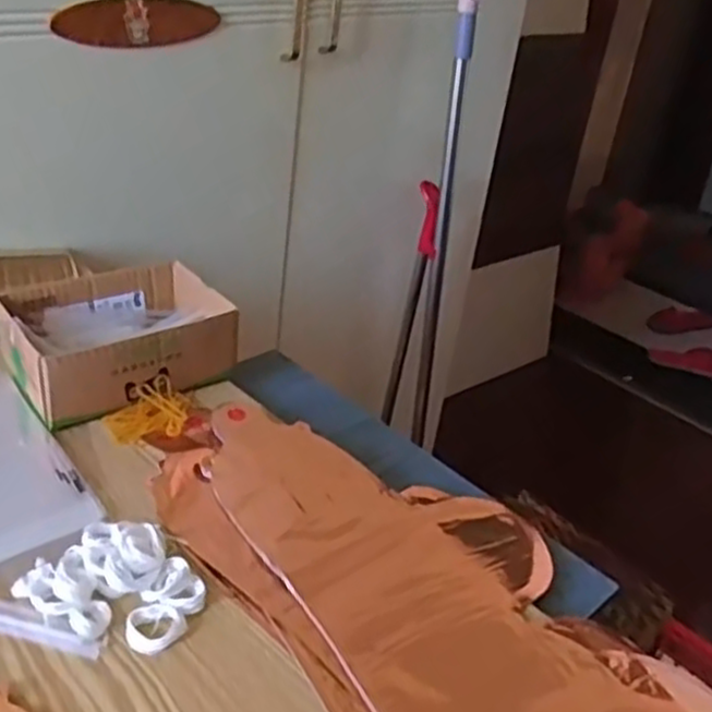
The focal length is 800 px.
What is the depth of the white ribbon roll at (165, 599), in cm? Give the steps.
Opposite edges: (194, 572), (132, 650)
Physical span: about 6.2 cm
Apparent span = sqrt((194 - 132)^2 + (650 - 572)^2) = 100 px
Depth = focal length * physical span / apparent span = 800 * 6.2 / 100 = 49.6 cm
